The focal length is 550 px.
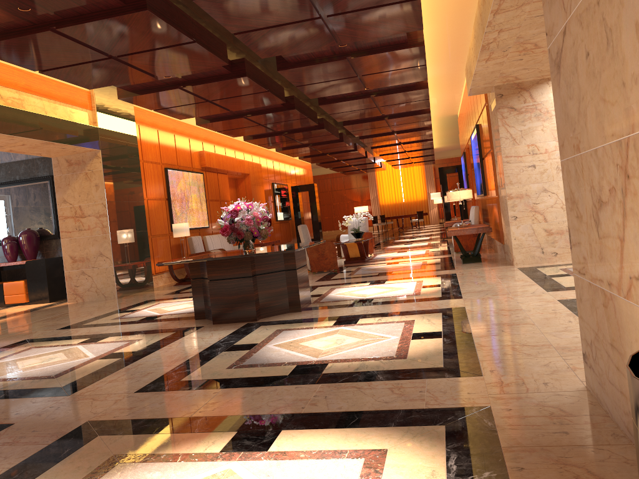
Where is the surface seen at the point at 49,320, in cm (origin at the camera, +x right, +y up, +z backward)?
(-393, -151, -806)

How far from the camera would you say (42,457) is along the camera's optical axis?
109 inches

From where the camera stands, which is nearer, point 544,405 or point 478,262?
point 544,405

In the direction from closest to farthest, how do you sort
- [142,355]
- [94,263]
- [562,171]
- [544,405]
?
[544,405], [562,171], [142,355], [94,263]

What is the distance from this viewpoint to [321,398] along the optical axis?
10.5 feet

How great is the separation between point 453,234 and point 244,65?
432cm

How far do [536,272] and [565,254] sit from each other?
1091mm

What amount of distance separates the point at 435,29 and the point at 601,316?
8409 millimetres

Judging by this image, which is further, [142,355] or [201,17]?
[201,17]

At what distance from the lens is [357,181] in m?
33.6

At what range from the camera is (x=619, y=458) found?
2098 mm

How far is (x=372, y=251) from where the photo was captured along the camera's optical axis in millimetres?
13684

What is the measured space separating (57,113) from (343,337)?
6.95 metres

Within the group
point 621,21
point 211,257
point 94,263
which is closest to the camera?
point 621,21

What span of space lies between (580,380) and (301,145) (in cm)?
1452

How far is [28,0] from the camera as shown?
5.18 meters

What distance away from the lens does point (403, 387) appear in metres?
3.22

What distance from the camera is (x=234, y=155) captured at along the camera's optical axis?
55.8ft

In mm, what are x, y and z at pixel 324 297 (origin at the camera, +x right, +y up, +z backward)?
(70, -1055, -7247)

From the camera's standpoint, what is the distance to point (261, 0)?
5.56 meters

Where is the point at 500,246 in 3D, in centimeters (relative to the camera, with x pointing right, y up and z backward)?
(329, -52, -1002)

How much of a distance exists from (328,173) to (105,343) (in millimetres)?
28727

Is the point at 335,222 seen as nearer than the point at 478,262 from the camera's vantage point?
No
